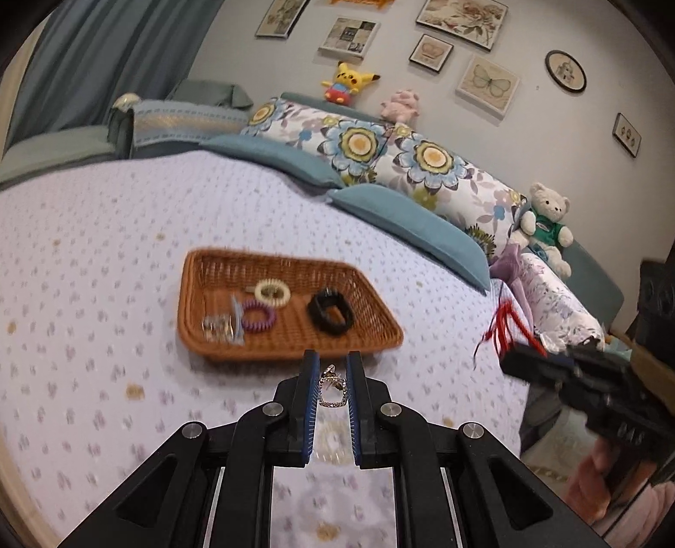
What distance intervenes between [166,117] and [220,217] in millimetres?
727

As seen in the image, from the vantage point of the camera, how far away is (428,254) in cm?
86.4

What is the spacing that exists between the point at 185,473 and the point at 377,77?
63.53 inches

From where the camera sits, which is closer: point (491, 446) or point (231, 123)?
point (491, 446)

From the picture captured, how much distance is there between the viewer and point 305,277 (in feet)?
1.441

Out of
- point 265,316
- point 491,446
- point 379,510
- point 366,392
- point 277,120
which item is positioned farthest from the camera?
point 277,120

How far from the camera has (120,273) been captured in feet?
1.003

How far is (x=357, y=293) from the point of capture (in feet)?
1.469

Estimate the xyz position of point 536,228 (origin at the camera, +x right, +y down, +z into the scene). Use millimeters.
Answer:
(959, -234, 1004)

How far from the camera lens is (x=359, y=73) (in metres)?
1.179

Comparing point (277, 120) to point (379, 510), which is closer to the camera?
point (379, 510)

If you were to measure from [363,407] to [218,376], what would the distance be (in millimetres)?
240

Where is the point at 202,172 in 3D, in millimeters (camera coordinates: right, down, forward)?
(-460, -355, 784)

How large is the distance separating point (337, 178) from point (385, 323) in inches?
29.97

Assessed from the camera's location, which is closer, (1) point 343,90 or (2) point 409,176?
(2) point 409,176

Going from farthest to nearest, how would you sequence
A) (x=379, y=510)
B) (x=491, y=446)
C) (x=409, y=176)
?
(x=409, y=176)
(x=379, y=510)
(x=491, y=446)

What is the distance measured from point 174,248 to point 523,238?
132.3 centimetres

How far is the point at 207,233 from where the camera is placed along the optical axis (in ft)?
1.631

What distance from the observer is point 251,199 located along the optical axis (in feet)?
2.482

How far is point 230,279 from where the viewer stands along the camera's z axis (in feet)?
1.240

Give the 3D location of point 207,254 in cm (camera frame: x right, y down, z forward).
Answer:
(-18.7, -2.9, 34.9)

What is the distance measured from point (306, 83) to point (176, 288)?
5.046 feet

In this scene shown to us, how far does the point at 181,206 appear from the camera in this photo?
1.789 feet
